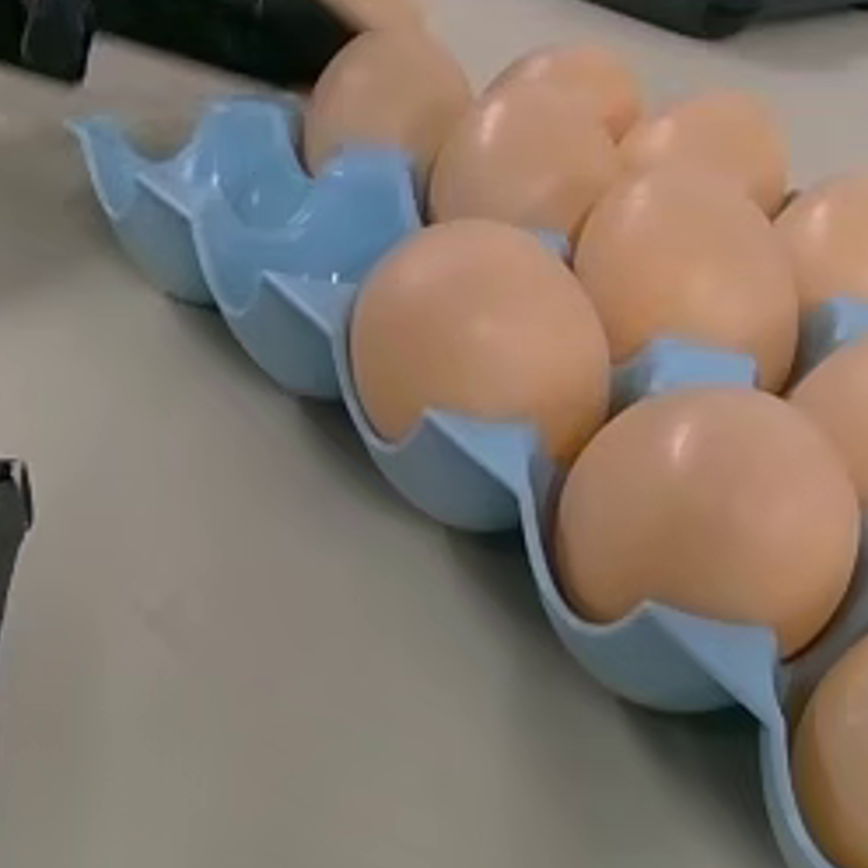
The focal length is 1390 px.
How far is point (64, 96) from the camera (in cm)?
40.5
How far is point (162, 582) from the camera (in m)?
0.228
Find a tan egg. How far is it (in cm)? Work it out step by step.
Location: (708, 502)
Endpoints: (564, 486), (857, 536)
Apparent size = sqrt((857 - 564)^2 + (536 - 486)^2) = 297 px
Actual size: about 4.4 cm
Depth = focal length * actual size / apparent size = 1390 * 4.4 / 297 = 20.6 cm
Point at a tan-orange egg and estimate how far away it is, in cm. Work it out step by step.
Location: (474, 327)
Endpoints: (351, 319), (608, 351)
Apparent size = sqrt((608 - 351)^2 + (351 - 319)^2) = 259 px
Actual size: about 4.4 cm
Depth = focal length * actual size / apparent size = 1390 * 4.4 / 259 = 23.6 cm
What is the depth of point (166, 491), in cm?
24.9
